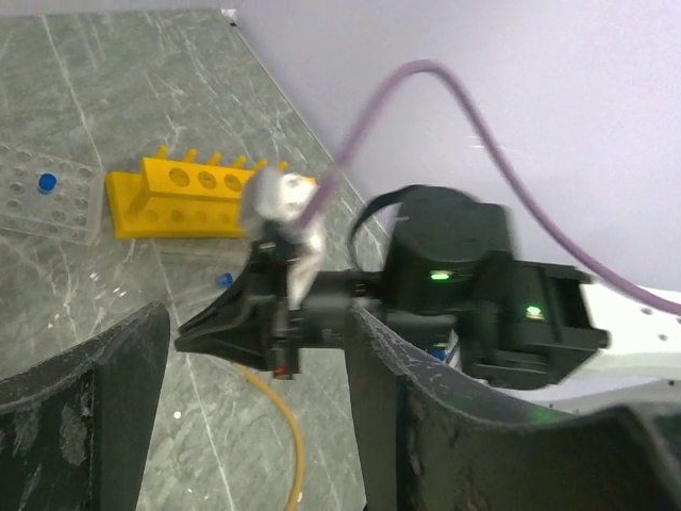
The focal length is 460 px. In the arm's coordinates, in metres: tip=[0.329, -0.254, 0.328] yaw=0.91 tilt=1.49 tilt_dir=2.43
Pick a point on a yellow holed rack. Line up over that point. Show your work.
Yellow holed rack: pixel (204, 185)
Spot straight below the gripper: (51, 459)
Gap right in the picture ≈ 0.069 m
Gap up in the picture ≈ 0.269 m
Picture right, in the arm's axes = (cos(yaw), sin(yaw)) = (cos(0.91), sin(0.91)) = (0.614, 0.790)
Picture up, in the arm's axes = (-sin(yaw), cos(yaw)) = (-0.790, 0.614)
Move = gap right × picture right + gap up × picture up = 0.069 × (0.614, 0.790) + 0.269 × (-0.790, 0.614) = (-0.170, 0.220) m
Goal = tip + move = (0.329, -0.254) + (-0.170, 0.220) = (0.159, -0.034) m
Length of the move = √((-0.170)² + 0.220²) = 0.278 m
Lined up before moving (within 0.02 m)? 0.278 ≥ 0.02, so no
